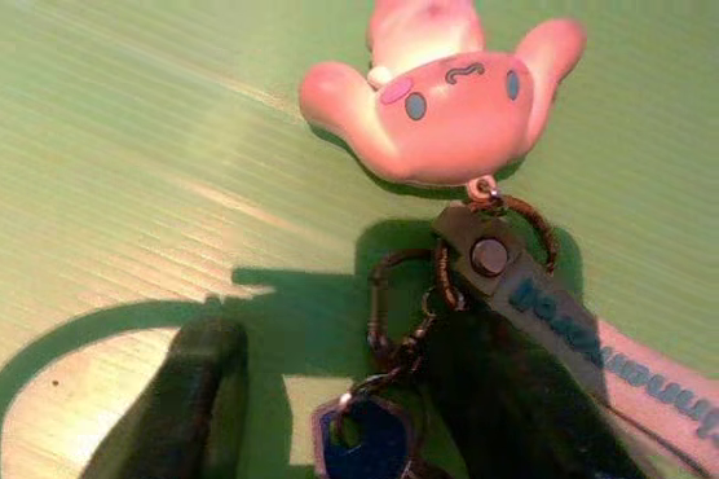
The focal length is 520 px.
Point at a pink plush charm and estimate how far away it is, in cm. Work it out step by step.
Location: (449, 99)
Edge pixels: (311, 67), (547, 113)
Apparent span = √((547 - 311)² + (113 - 67)²) = 240 px
Physical span ≈ 4.5 cm
Depth = focal length · physical span / apparent span = 520 · 4.5 / 240 = 9.8 cm
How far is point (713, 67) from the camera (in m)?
0.117
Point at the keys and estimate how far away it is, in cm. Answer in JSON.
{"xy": [374, 448], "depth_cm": 9.8}
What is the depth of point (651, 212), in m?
0.112
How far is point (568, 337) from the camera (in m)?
0.101
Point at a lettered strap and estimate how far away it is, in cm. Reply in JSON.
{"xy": [595, 342], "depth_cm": 10.1}
